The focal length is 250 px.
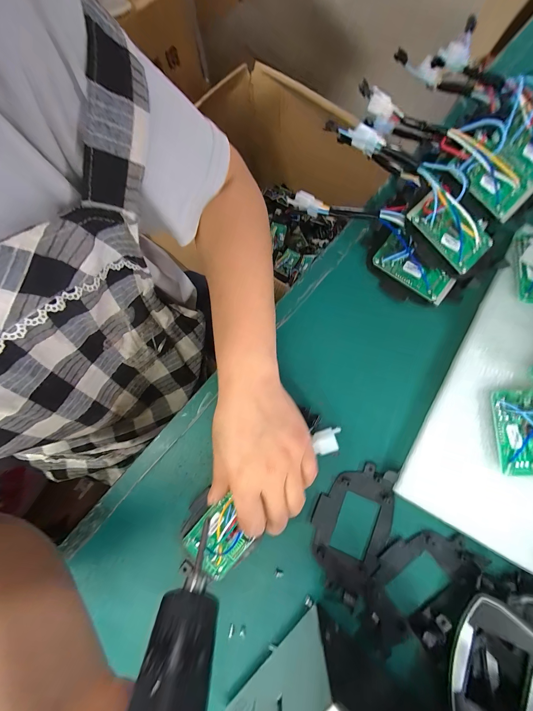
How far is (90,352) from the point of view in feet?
0.846

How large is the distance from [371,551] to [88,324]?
13.37 inches

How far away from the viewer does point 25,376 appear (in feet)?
0.679

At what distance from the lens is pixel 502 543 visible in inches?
8.75

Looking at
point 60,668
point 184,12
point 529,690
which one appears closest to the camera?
point 60,668

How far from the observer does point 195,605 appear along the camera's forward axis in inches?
5.30

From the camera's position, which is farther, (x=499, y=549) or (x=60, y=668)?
(x=499, y=549)

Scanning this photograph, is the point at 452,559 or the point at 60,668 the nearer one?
the point at 60,668

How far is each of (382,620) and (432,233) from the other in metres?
0.362

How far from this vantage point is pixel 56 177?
0.165 m

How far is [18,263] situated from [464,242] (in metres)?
0.373

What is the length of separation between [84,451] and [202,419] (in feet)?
0.760

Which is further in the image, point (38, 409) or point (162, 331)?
point (162, 331)

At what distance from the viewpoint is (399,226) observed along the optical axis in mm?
261

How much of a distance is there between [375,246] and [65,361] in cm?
33.6

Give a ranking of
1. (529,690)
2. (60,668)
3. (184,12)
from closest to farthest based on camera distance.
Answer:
(60,668) → (529,690) → (184,12)

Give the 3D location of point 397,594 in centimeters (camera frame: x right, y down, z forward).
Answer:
(11.9, 21.7, 22.8)

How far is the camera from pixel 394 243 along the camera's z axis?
268 mm

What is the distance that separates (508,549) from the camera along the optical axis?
0.728ft

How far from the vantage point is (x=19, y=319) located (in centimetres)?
18.0

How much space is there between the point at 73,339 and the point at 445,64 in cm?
51.9

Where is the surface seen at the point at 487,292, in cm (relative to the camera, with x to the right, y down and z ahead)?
(22.3, -6.4, 25.2)

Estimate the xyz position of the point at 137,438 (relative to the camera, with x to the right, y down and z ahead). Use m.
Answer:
(-0.194, 0.125, 0.374)
